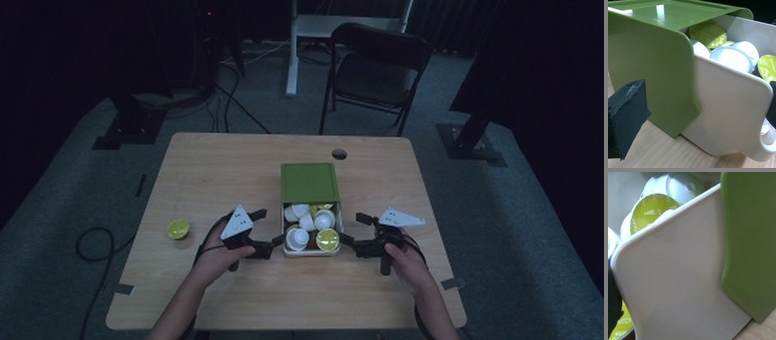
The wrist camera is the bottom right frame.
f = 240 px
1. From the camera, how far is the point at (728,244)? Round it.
approximately 0.11 meters
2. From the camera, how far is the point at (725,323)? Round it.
approximately 0.16 meters
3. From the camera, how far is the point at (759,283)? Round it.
approximately 0.16 meters
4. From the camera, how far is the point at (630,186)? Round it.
approximately 0.21 meters
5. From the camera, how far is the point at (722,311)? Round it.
approximately 0.15 meters
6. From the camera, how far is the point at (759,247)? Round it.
approximately 0.14 meters
